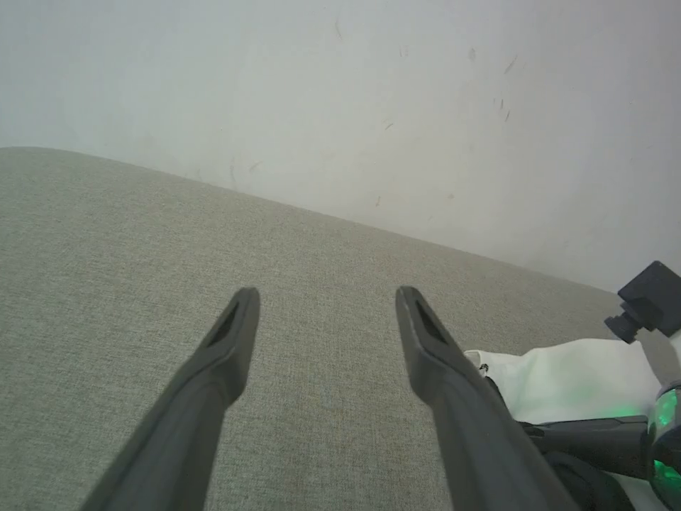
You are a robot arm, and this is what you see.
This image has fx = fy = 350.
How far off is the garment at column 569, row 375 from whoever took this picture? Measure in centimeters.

25.0 centimeters, roughly.

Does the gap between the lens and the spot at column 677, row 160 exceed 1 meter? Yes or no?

No.

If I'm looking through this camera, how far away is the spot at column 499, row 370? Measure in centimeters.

Close to 25.2 centimeters.

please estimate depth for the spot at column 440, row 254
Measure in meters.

Around 0.466 meters.

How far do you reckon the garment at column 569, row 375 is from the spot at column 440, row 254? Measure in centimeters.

I'd say 23.6 centimeters.

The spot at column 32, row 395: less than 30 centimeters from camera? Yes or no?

Yes.

